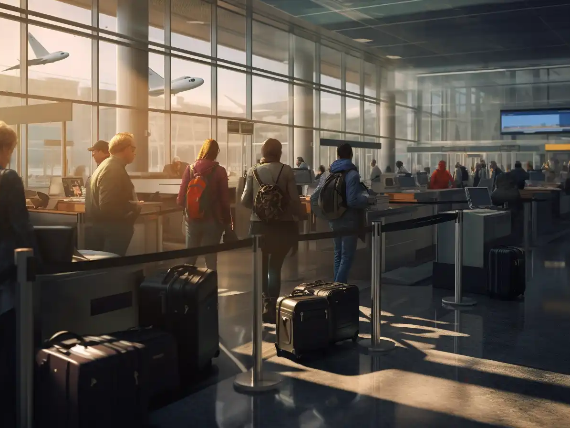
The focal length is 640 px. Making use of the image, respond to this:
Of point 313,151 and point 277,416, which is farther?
point 313,151

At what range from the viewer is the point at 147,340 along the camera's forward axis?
3.59 m

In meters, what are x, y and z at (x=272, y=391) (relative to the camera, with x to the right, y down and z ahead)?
(-0.07, 1.05, 3.80)

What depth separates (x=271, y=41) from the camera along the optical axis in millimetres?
22807

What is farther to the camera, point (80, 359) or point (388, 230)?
point (388, 230)

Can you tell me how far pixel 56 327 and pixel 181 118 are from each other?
15464 millimetres

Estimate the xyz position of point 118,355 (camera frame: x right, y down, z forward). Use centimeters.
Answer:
(-80, 68, 308)

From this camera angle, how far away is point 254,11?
832 inches

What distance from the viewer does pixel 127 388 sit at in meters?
3.09

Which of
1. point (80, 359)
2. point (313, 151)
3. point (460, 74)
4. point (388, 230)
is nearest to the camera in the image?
point (80, 359)

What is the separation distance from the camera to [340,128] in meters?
26.5

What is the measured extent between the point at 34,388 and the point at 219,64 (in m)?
17.7

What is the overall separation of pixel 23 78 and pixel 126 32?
11.9ft

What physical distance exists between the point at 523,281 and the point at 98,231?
14.4ft

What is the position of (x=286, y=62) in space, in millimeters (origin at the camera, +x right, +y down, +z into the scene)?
(68, -5504, 23397)

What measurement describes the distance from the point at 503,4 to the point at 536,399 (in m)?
16.3

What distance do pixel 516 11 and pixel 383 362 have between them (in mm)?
16848

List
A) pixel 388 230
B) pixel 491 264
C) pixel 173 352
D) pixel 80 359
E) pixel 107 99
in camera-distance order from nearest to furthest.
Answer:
pixel 80 359
pixel 173 352
pixel 388 230
pixel 491 264
pixel 107 99

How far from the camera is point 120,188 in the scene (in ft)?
17.1

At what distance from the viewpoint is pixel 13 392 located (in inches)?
135

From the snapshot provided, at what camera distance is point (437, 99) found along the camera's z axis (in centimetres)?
3273

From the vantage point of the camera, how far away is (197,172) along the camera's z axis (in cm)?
589

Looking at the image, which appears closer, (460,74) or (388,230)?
(388,230)
